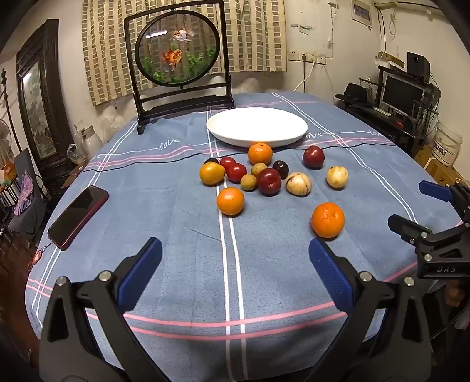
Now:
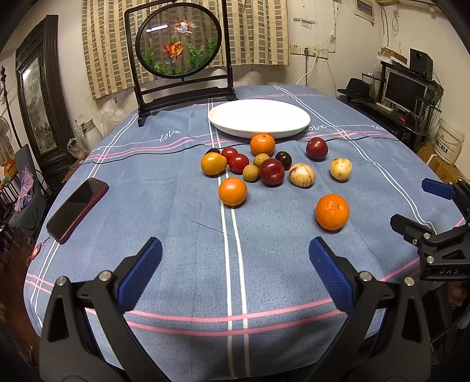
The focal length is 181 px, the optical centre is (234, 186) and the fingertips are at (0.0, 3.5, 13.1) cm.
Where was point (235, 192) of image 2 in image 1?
[233, 202]
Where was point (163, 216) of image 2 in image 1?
[162, 224]
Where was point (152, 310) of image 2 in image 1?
[153, 315]
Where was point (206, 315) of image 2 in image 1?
[205, 320]
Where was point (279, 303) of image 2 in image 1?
[275, 308]
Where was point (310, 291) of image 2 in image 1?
[306, 297]
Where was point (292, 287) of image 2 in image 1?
[288, 293]
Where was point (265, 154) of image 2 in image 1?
[263, 163]
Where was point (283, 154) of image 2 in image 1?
[280, 163]
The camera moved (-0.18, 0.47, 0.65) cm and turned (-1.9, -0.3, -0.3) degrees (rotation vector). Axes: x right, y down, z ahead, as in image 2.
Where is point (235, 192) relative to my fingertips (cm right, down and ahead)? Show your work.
Match in image 1: (233, 202)
Lens distortion: small
With the camera's turn undone = (233, 202) rotated by (1.9, 0.3, 0.3) degrees = (234, 196)
Parallax in y = 196 − 192 = 4 px, too small to triangulate
Depth ≈ 22.5 cm
Right of the camera = (x − centre x) × depth / focal length = (235 − 234) × 22.5 / 181 = 0.1 cm
Down from the camera = (y − centre y) × depth / focal length = (192 − 186) × 22.5 / 181 = 0.7 cm
From the fingertips = (right, down, depth) − fingertips = (0.1, 0.7, 22.5) − (0.0, 3.5, 13.1) = (0.1, -2.8, 9.4) cm
Between the fingers? no
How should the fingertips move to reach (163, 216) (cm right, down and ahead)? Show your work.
Match in image 1: (162, 224)
Lens distortion: small
With the camera's turn undone = (162, 224) rotated by (1.9, 0.3, 0.3) degrees = (163, 217)
Parallax in y = 217 − 216 = 1 px, too small to triangulate
Depth ≈ 23.0 cm
Right of the camera ≈ -9.8 cm
Down from the camera ≈ 4.1 cm
From the fingertips = (right, down, depth) − fingertips = (-9.8, 4.1, 23.0) − (0.0, 3.5, 13.1) = (-9.8, 0.6, 9.9) cm
Between the fingers? no
